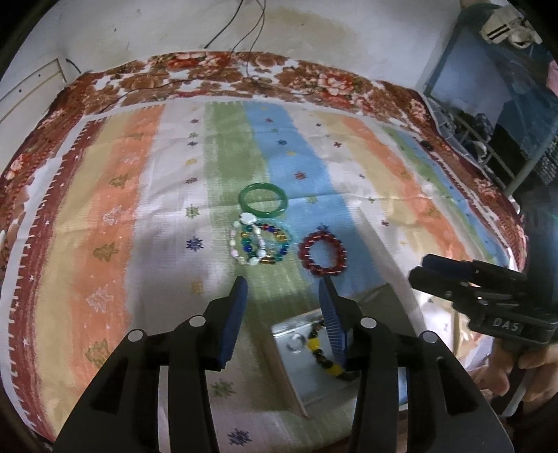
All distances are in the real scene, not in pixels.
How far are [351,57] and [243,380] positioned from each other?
1303mm

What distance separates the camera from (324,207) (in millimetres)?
350

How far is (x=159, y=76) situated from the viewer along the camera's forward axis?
1.785 feet

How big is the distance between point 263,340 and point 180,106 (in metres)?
0.576

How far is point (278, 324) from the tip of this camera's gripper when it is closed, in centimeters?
5.5

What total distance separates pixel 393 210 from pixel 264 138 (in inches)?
12.35

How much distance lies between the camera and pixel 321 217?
33.7cm

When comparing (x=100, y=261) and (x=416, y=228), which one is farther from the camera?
(x=416, y=228)

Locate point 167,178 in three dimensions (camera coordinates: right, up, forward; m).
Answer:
(-0.190, 0.086, 0.308)

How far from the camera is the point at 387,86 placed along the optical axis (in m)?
0.868

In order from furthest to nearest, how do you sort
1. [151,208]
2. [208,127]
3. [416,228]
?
[208,127], [416,228], [151,208]

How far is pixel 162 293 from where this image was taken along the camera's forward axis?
0.208m

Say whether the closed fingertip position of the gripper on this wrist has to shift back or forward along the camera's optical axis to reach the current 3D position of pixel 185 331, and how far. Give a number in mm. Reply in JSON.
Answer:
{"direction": "back", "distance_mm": 60}

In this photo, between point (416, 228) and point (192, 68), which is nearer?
point (416, 228)

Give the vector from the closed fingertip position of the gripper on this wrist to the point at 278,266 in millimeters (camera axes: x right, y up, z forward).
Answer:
(-5, -11, 143)

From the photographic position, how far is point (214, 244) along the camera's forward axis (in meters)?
0.266

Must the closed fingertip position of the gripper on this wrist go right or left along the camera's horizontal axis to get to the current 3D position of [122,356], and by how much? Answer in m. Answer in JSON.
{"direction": "left", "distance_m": 0.058}

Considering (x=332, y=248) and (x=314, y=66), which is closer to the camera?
(x=332, y=248)

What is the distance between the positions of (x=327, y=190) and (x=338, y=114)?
0.439 m

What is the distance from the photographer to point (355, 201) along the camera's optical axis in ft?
1.225

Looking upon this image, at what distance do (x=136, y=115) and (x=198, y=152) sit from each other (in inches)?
10.93

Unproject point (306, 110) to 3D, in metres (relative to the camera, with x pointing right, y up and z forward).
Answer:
(0.072, 0.370, 0.589)

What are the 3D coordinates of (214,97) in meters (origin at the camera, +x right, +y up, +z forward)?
(-0.203, 0.395, 0.523)

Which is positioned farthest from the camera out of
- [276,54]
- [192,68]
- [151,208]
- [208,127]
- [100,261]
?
[276,54]

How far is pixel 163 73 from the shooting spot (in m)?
0.559

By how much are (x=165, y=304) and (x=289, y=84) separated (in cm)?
84.6

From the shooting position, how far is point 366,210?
37.5cm
